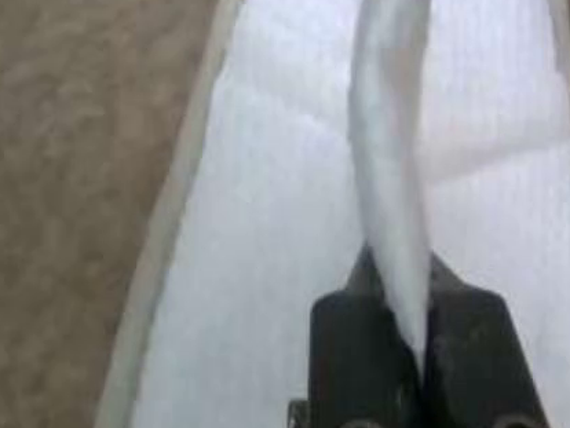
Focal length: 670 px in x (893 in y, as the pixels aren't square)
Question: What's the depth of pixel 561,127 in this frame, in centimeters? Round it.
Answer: About 18cm.

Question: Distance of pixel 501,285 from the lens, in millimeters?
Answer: The camera is 159mm from pixel 501,285.

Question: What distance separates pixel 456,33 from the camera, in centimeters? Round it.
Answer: Somewhere near 19cm.

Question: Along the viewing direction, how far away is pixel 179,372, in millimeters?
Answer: 157mm, roughly.

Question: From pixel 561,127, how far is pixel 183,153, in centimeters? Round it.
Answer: Somewhere around 10cm.

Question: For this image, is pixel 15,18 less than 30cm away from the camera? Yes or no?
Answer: Yes.

